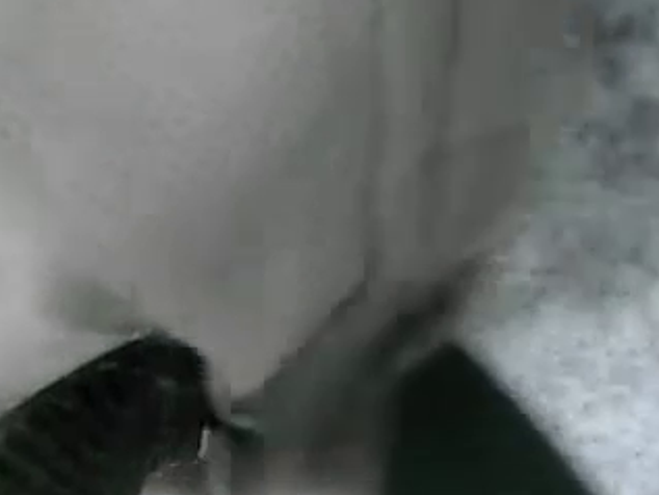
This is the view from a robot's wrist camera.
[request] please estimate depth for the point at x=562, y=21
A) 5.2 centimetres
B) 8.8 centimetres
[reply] B) 8.8 centimetres
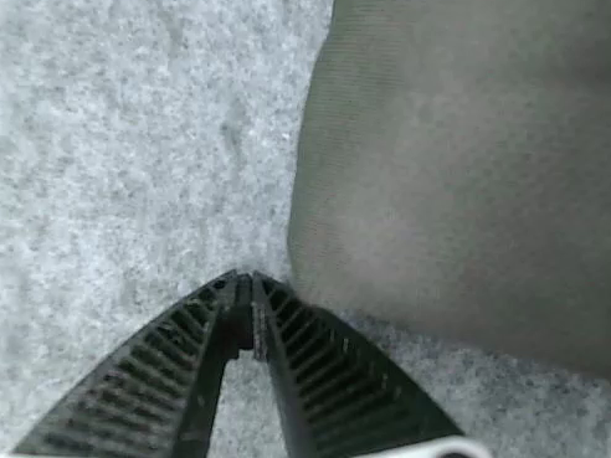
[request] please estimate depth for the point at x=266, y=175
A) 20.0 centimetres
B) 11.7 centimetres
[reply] B) 11.7 centimetres
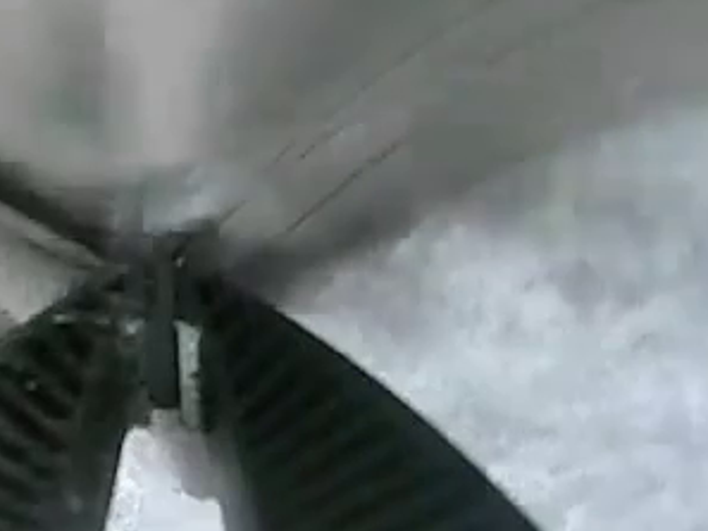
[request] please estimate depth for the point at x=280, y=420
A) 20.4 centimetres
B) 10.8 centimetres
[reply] B) 10.8 centimetres
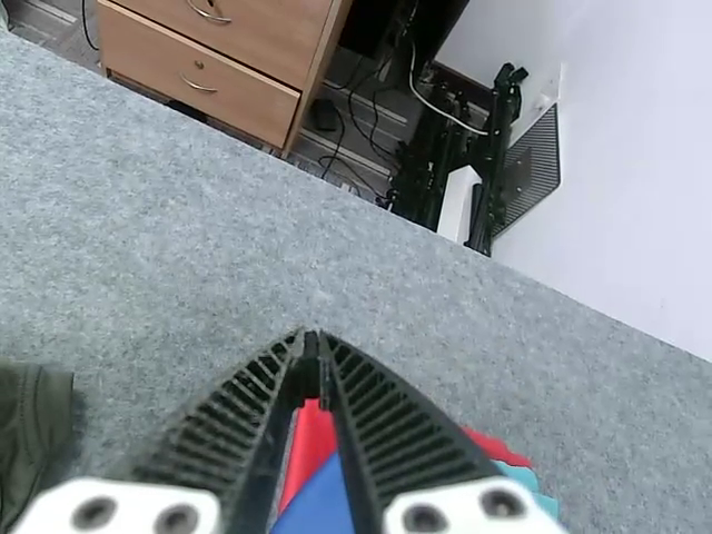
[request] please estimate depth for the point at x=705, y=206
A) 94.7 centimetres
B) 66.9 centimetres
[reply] B) 66.9 centimetres
